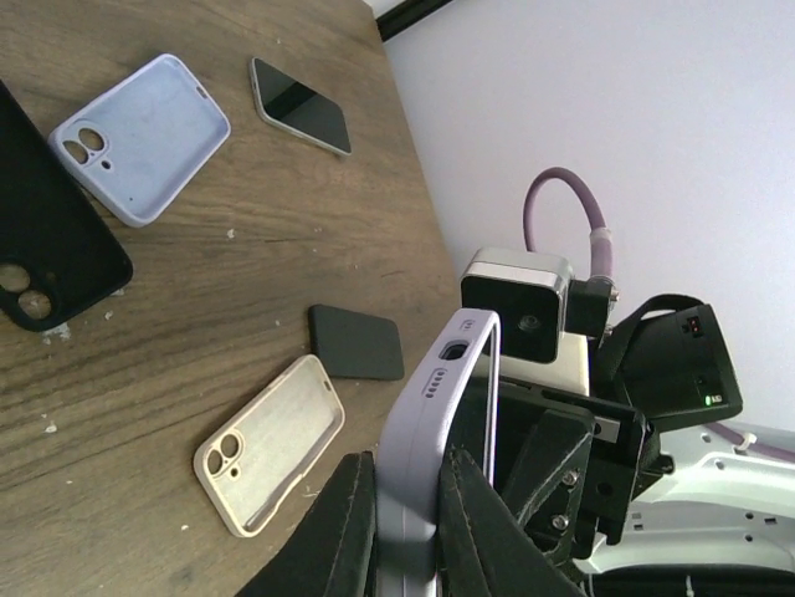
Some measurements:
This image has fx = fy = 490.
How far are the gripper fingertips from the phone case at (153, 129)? 36.6 cm
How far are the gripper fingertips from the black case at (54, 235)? 28.8 cm
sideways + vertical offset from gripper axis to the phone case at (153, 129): left: 18.8 cm, then up: 3.7 cm
